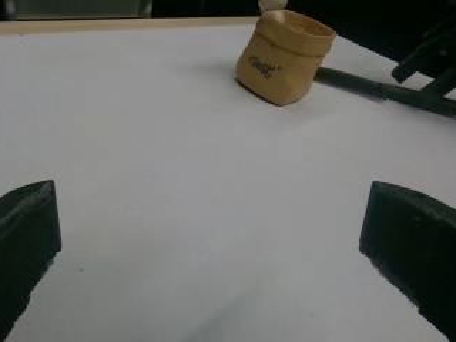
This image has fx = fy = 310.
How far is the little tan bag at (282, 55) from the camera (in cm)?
32.3
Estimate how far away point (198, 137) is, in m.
0.265
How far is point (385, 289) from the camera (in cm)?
18.6
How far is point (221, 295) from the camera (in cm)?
16.2
